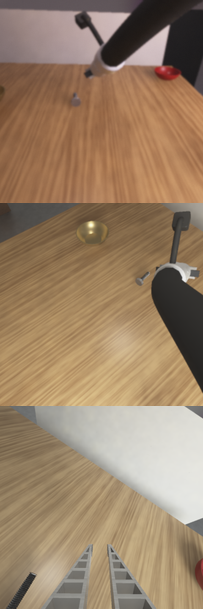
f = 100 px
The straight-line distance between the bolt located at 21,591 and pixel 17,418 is 485 mm.
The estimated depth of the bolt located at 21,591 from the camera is 136 mm.
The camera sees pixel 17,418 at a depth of 343 mm.
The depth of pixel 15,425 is 324 mm.
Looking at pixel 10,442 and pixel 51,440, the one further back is pixel 51,440.
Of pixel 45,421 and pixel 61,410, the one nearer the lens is pixel 61,410.
